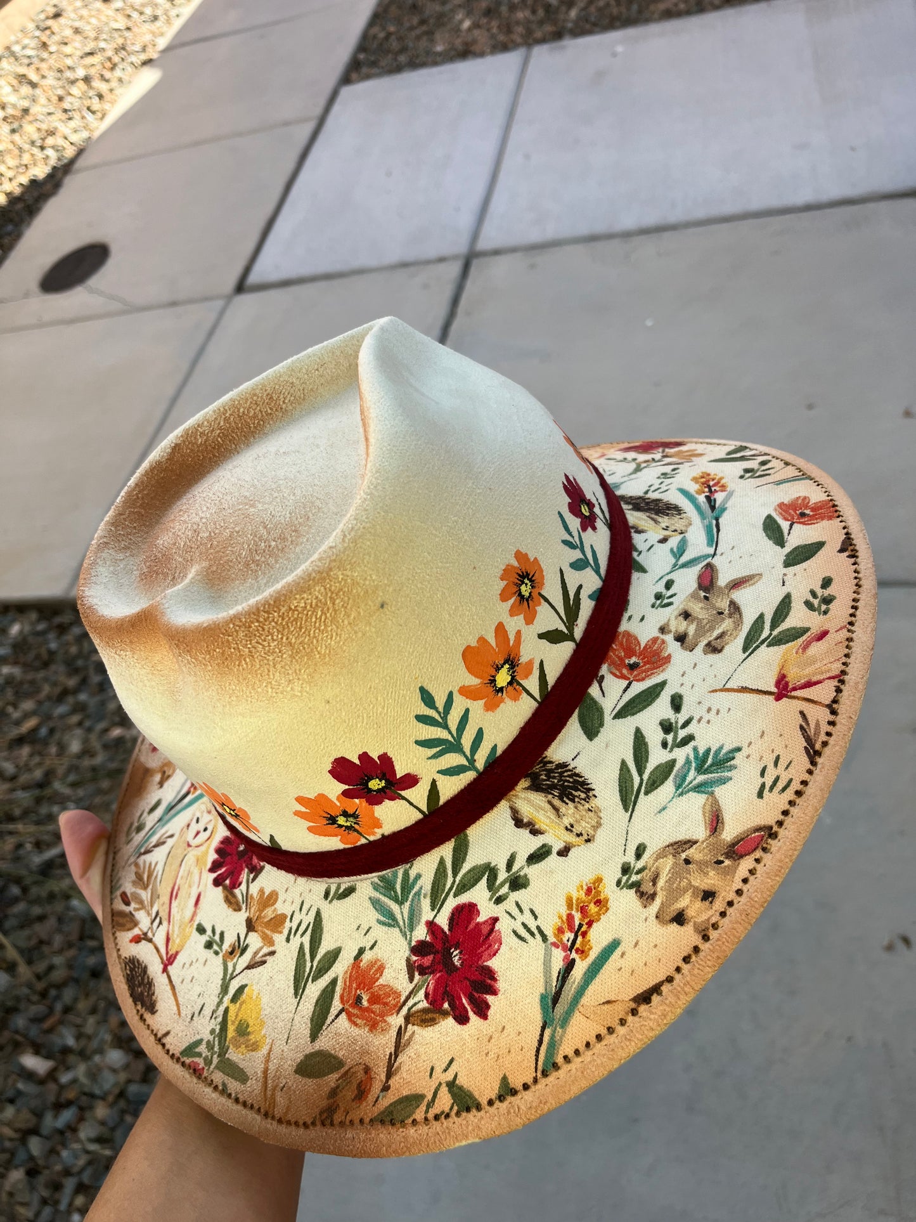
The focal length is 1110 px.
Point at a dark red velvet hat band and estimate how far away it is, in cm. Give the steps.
Pixel: (506, 760)
Edge pixels: (348, 877), (631, 536)
Span in pixels = sqrt((631 - 348)**2 + (877 - 536)**2) = 443 px
Physical span ~ 17.2 cm
Depth = focal length * physical span / span in pixels = 1110 * 17.2 / 443 = 43.1 cm
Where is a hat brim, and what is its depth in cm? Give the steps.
Pixel: (513, 966)
Edge pixels: (214, 1112), (873, 574)
Span in pixels = sqrt((873 - 214)**2 + (1112 - 574)**2) = 851 px
Physical span ~ 33.0 cm
Depth = focal length * physical span / span in pixels = 1110 * 33.0 / 851 = 43.0 cm
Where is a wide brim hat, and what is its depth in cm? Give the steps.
Pixel: (452, 741)
Edge pixels: (189, 1089), (678, 441)
Span in pixels = sqrt((678 - 189)**2 + (1089 - 441)**2) = 812 px
Physical span ~ 31.2 cm
Depth = focal length * physical span / span in pixels = 1110 * 31.2 / 812 = 42.7 cm
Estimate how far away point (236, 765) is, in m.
0.41
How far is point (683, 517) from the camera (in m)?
0.51
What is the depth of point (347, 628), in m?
0.38
